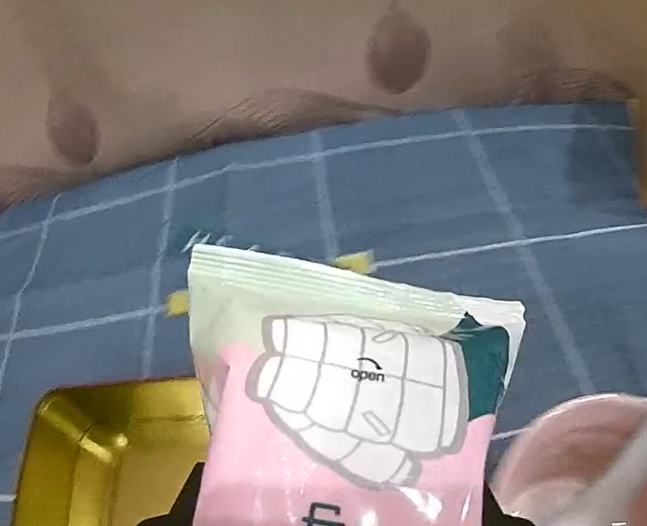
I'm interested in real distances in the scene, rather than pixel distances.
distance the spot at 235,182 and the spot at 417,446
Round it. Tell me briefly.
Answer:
The distance is about 0.32 m.
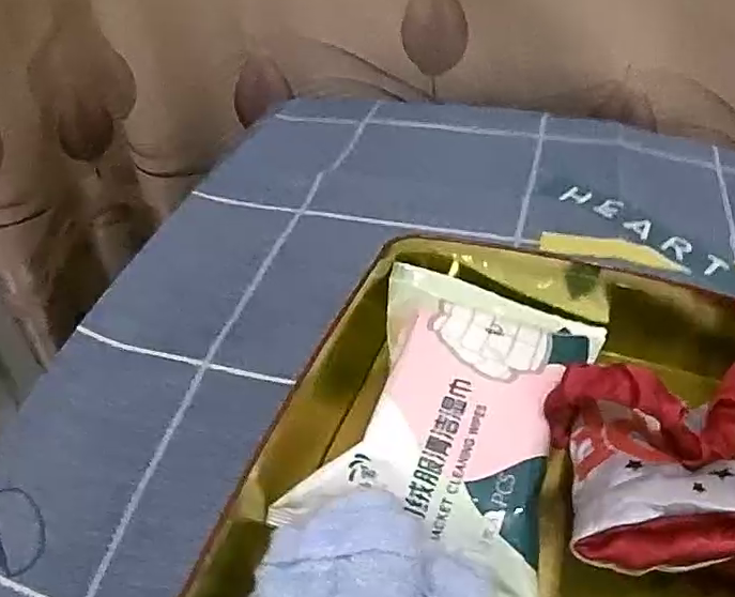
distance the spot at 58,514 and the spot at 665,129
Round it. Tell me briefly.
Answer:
The distance is about 0.46 m.
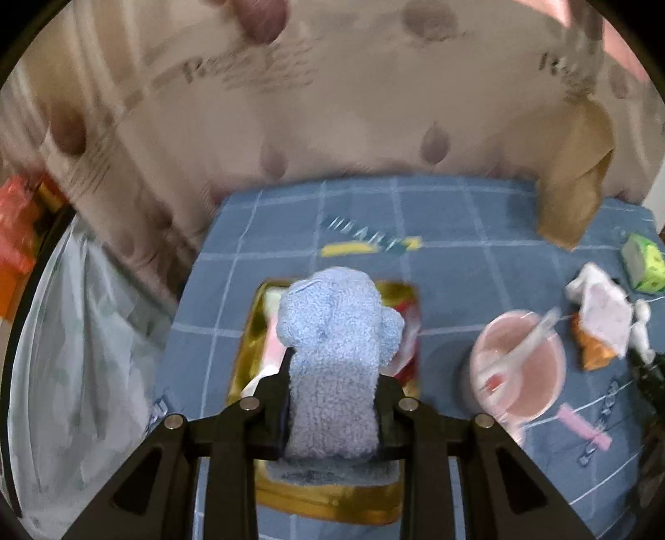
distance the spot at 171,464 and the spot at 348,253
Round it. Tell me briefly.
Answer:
The distance is about 0.32 m.
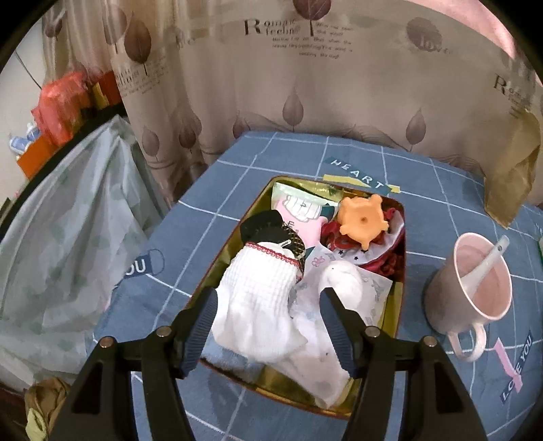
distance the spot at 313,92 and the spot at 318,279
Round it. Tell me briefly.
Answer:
The distance is about 0.39 m.
